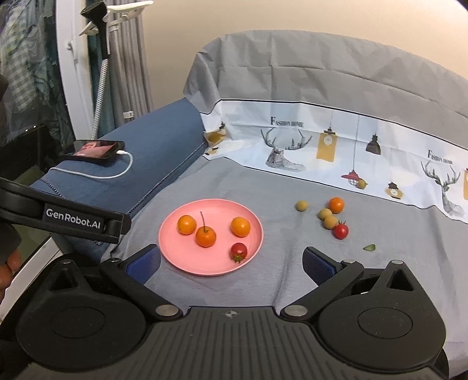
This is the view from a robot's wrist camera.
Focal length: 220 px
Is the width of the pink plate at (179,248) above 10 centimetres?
Yes.
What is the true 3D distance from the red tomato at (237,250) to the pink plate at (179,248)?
113 millimetres.
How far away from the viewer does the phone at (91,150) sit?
385 millimetres.
